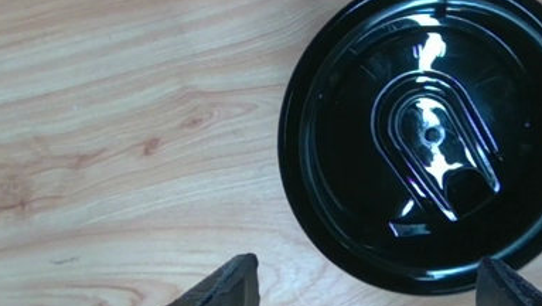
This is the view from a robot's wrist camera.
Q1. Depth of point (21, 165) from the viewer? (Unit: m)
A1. 0.29m.

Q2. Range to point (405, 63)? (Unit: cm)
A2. 17cm.

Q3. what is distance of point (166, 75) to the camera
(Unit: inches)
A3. 11in.

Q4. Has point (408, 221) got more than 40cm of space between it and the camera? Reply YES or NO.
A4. NO.

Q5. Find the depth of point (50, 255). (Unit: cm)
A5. 29cm.

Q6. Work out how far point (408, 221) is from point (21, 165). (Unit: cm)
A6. 19cm.

